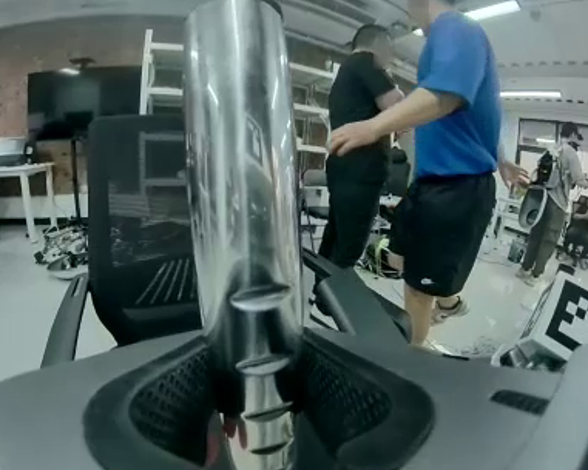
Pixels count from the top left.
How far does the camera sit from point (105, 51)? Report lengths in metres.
1.74 meters
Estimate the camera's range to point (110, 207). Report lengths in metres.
0.39 meters
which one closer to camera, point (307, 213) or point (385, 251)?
point (385, 251)
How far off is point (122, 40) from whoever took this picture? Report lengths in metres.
1.79 meters
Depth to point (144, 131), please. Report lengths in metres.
0.44 meters
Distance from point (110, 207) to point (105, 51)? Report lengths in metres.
3.08 meters
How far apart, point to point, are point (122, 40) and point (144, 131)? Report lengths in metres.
2.97 meters
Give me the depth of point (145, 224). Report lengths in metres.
0.44 meters
